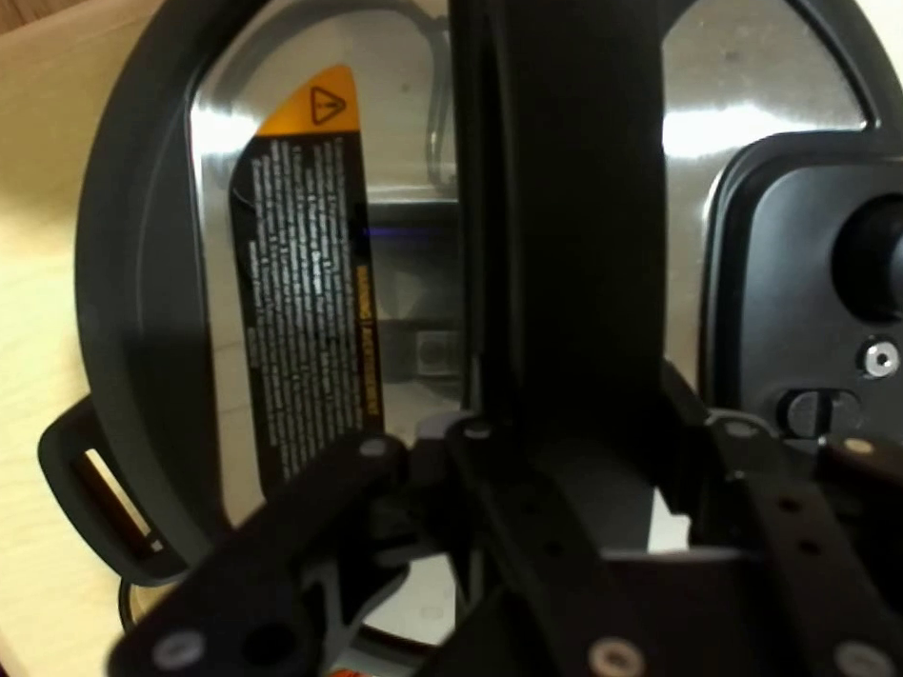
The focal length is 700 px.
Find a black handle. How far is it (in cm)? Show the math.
Position in the image: (150, 568)
Endpoints: (57, 420), (152, 586)
Span in the image = √((152 − 57)² + (586 − 420)²) = 191 px
Physical span ≈ 7.2 cm
Depth = focal length × physical span ÷ span in the image = 700 × 7.2 ÷ 191 = 26.4 cm
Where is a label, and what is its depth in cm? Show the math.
Position in the image: (297, 178)
Endpoints: (240, 285), (372, 273)
Span in the image = √((372 − 240)² + (285 − 273)²) = 133 px
Physical span ≈ 3.4 cm
Depth = focal length × physical span ÷ span in the image = 700 × 3.4 ÷ 133 = 17.9 cm
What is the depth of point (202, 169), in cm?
17.1
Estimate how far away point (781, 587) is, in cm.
8.3
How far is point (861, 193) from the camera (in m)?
0.181
